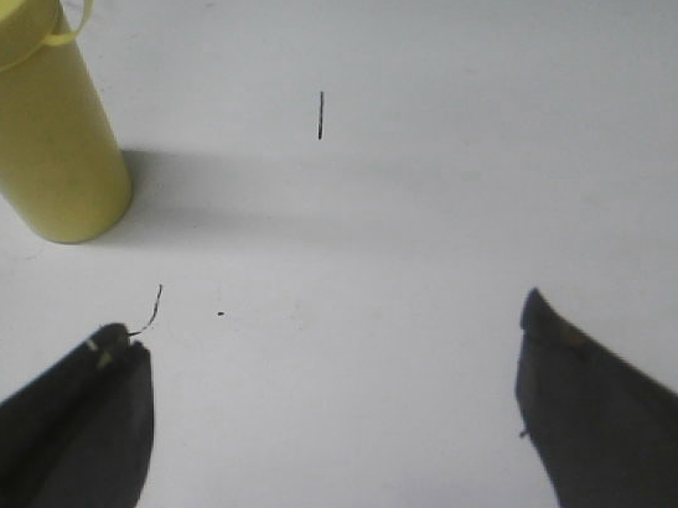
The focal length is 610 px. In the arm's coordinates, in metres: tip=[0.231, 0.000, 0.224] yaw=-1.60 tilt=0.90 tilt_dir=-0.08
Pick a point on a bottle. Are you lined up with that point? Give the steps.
Bottle: at (9, 87)
Going straight down, the gripper lands at: (312, 484)
Offset right in the image ≈ -0.115 m
Offset up in the image ≈ 0.122 m
Image right, in the arm's axes = (cos(yaw), sin(yaw)) = (cos(-1.60), sin(-1.60)) = (-0.029, -1.000)
Image up, in the arm's axes = (-sin(yaw), cos(yaw)) = (1.000, -0.029)
Move = offset right * image right + offset up * image up = -0.115 * (-0.029, -1.000) + 0.122 * (1.000, -0.029) = (0.125, 0.111) m
Goal = tip + move = (0.231, 0.000) + (0.125, 0.111) = (0.356, 0.111) m
Distance to move = sqrt(0.125^2 + 0.111^2) = 0.167 m
Lined up (within 0.02 m)? 0.167 >= 0.02, so no
